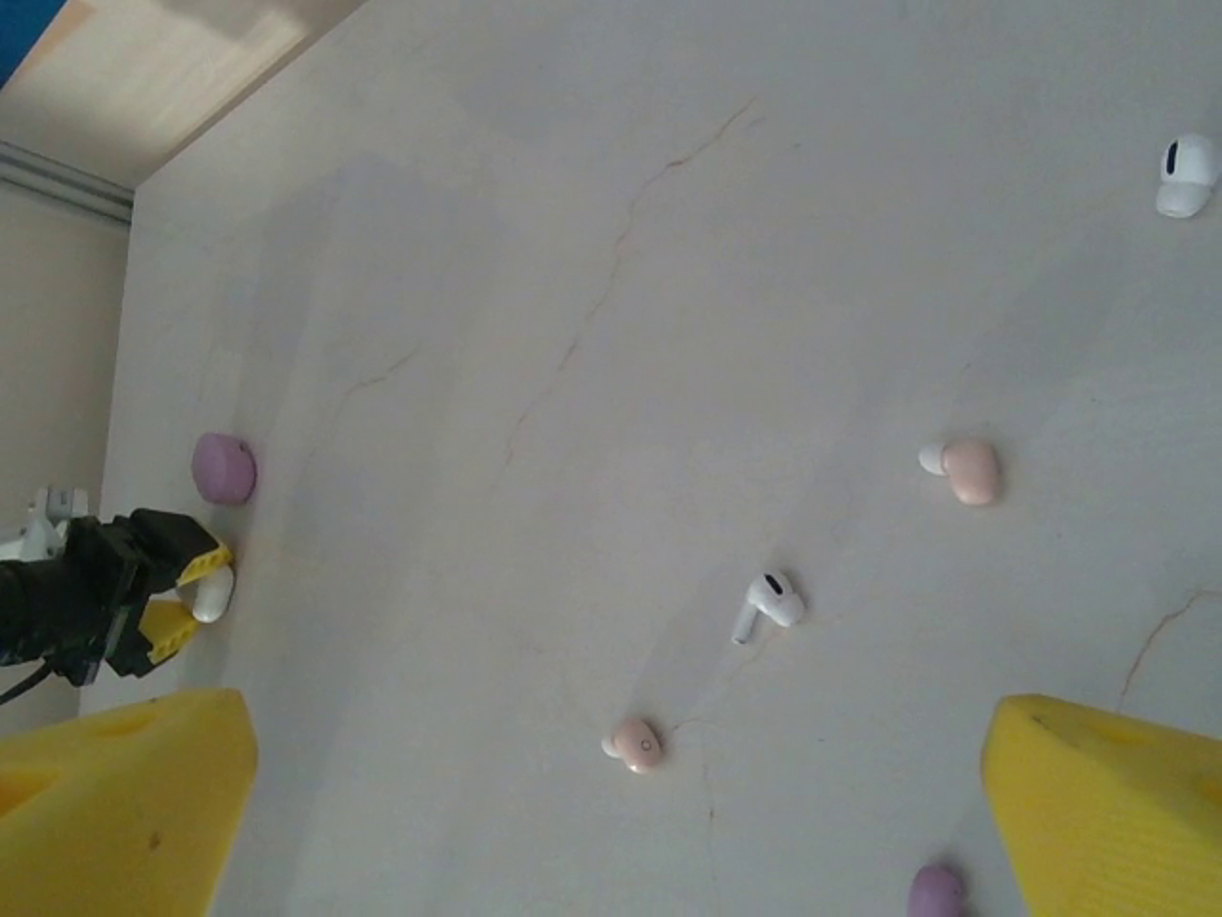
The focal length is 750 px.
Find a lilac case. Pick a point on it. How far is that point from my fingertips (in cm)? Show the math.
Where the fingertips would meet: pixel (618, 726), depth ≈ 9.4 cm
Lilac case: pixel (222, 469), depth ≈ 52.2 cm
Ahead = object depth - fingertip depth = 52.2 - 9.4 = 42.8 cm
Right of the fingertips ≈ -27.0 cm
Down from the fingertips ≈ -2.6 cm
Straight-line distance = sqrt(ahead^2 + right^2 + down^2) = sqrt(42.8^2 + (-27.0)^2 + (-2.6)^2) = 50.7 cm
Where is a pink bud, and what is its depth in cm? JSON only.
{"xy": [640, 742], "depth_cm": 30.5}
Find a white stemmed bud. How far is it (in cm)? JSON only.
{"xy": [768, 604], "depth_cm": 27.8}
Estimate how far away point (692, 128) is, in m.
0.339
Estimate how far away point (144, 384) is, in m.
0.688
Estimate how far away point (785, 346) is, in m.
0.296
